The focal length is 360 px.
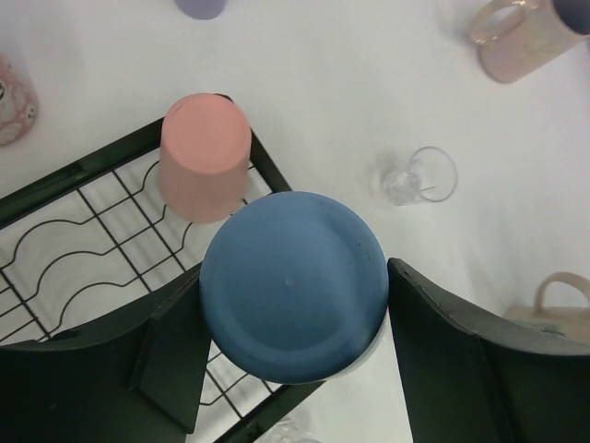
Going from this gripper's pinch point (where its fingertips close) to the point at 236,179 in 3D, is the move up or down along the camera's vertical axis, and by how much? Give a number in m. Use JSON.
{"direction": "up", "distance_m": 0.052}

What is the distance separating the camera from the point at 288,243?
0.11m

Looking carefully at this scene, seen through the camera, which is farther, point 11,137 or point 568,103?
point 568,103

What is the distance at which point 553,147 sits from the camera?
553 mm

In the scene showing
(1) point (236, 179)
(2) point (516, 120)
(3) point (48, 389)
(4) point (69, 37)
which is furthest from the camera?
(2) point (516, 120)

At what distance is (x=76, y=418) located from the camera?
6.1 cm

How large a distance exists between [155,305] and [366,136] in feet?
1.34

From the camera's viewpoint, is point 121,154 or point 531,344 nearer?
point 531,344

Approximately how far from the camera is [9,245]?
31.8 cm

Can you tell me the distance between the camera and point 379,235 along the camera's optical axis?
0.45m

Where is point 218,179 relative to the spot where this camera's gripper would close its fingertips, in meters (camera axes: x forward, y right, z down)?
(0.109, -0.059, -0.050)

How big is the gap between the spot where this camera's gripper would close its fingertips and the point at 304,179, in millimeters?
289

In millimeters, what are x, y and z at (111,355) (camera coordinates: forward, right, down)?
(66, -35, 25)

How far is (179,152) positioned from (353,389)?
32.6cm

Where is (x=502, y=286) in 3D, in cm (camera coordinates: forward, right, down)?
(49.0, 27.8, 8.8)

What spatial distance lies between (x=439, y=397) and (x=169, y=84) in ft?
1.34

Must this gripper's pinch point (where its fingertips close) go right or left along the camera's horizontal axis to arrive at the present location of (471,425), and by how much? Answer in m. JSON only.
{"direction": "right", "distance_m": 0.035}

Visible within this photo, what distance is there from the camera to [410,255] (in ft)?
1.50

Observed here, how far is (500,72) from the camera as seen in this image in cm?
52.0

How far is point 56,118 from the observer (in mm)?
362

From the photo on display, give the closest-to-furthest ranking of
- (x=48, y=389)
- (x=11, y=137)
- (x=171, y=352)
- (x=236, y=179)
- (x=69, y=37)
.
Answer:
(x=48, y=389) < (x=171, y=352) < (x=236, y=179) < (x=11, y=137) < (x=69, y=37)

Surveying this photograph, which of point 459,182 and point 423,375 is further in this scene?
point 459,182

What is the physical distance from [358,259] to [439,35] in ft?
1.74

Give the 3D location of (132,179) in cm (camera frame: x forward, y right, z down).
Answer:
(35.6, -16.6, -4.2)

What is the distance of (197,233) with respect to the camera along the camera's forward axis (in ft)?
1.20

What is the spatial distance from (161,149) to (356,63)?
31.9cm
